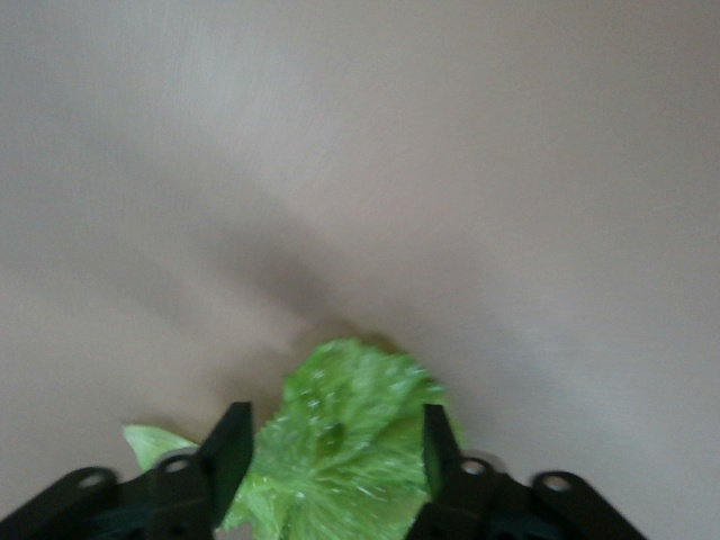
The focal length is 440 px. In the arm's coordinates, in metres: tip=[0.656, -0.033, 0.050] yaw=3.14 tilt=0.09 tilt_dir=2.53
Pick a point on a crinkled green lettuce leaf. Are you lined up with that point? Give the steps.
Crinkled green lettuce leaf: at (335, 473)
Going straight down, the gripper lands at: (334, 390)
Error right in the picture ≈ -0.001 m
Error up in the picture ≈ -0.045 m
Picture right, in the arm's axes = (cos(yaw), sin(yaw)) = (cos(3.14), sin(3.14)) = (-1.000, 0.002)
Picture up, in the arm's axes = (-sin(yaw), cos(yaw)) = (-0.002, -1.000)
Move = error right × picture right + error up × picture up = -0.001 × (-1.000, 0.002) + (-0.045) × (-0.002, -1.000) = (0.001, 0.045) m
Goal = tip + move = (0.656, -0.033) + (0.001, 0.045) = (0.657, 0.012) m
Distance to move = √(0.001² + 0.045²) = 0.045 m
Lined up (within 0.02 m)? 0.045 ≥ 0.02, so no
